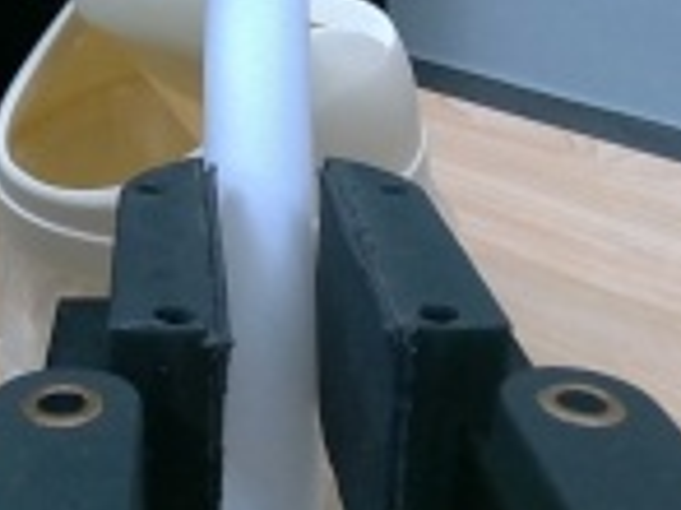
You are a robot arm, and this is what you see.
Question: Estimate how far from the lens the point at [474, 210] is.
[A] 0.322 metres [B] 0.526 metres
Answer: B

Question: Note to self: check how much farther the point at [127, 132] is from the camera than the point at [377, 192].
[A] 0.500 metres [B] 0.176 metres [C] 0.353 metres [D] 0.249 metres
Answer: D

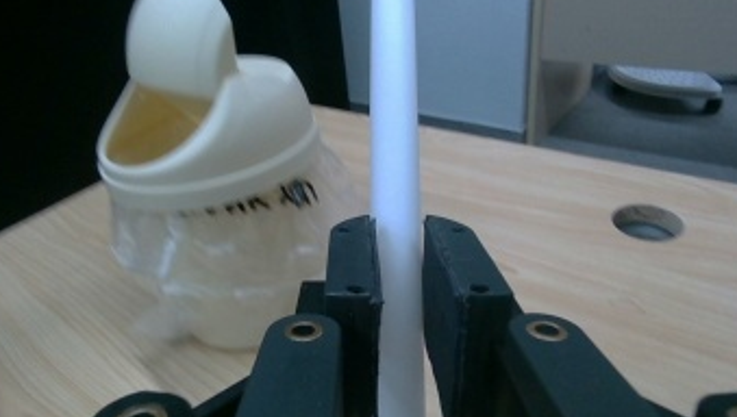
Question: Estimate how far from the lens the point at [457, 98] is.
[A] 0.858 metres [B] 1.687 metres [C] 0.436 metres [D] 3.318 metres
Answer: B

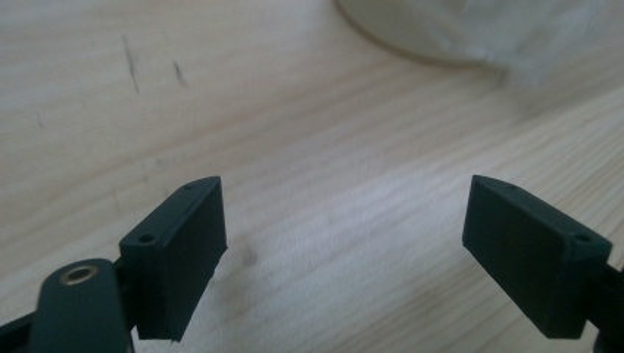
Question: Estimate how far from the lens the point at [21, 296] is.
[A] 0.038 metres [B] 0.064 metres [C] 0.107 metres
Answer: C

